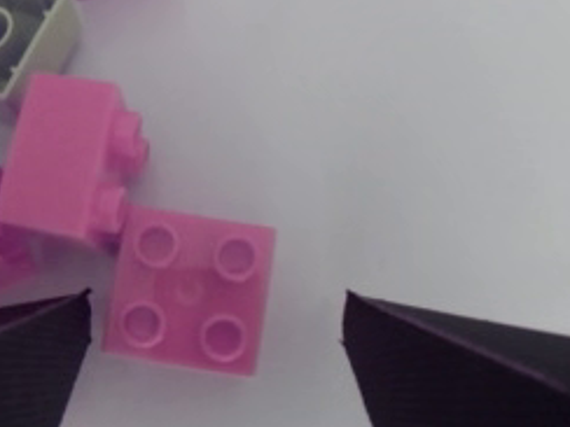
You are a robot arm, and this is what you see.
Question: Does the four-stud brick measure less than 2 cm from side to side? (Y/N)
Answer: N

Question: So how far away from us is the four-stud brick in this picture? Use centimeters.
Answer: The estimated depth of the four-stud brick from the camera is 10 cm.

